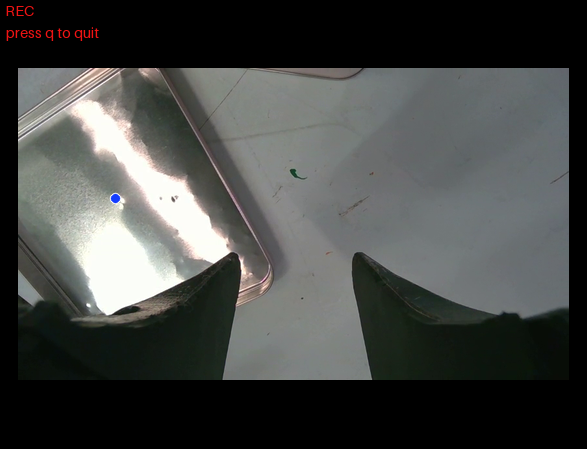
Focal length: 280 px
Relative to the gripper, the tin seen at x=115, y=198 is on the left.
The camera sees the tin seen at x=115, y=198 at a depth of 20.9 cm.
